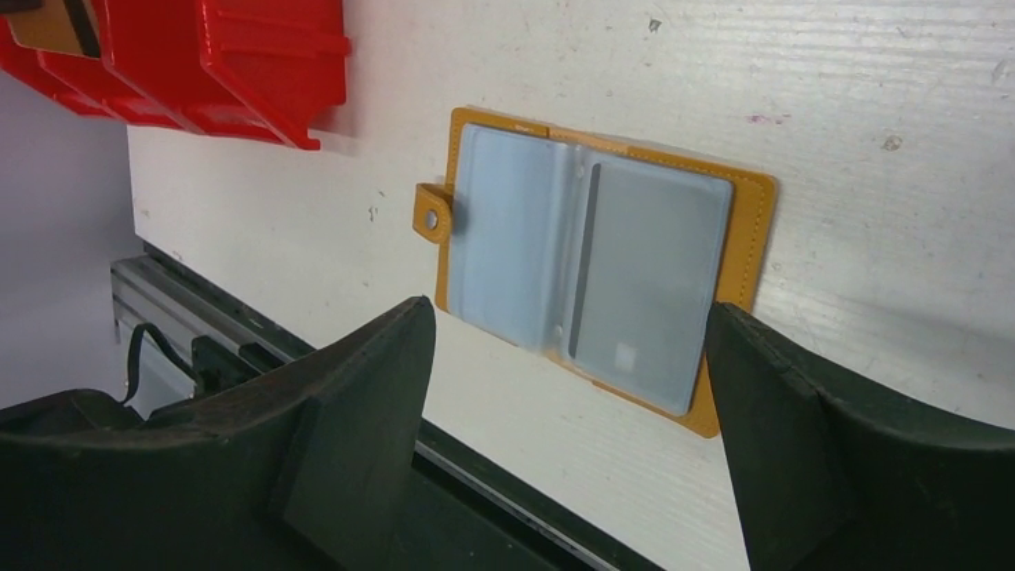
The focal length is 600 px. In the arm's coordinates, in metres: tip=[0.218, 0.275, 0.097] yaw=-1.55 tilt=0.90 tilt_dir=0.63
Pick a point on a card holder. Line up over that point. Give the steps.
Card holder: at (599, 232)
Spot straight below the gripper: (708, 257)
Offset right in the image ≈ -0.050 m
Offset up in the image ≈ 0.004 m
Image right, in the arm's axes = (cos(yaw), sin(yaw)) = (cos(-1.55), sin(-1.55)) = (0.021, -1.000)
Image up, in the arm's axes = (-sin(yaw), cos(yaw)) = (1.000, 0.021)
Move = offset right × image right + offset up × image up = -0.050 × (0.021, -1.000) + 0.004 × (1.000, 0.021) = (0.003, 0.050) m
New position = tip + move = (0.218, 0.275) + (0.003, 0.050) = (0.221, 0.325) m
Distance to move = √(0.003² + 0.050²) = 0.050 m
Lined up to begin with (within 0.02 m)? 0.050 ≥ 0.02, so no
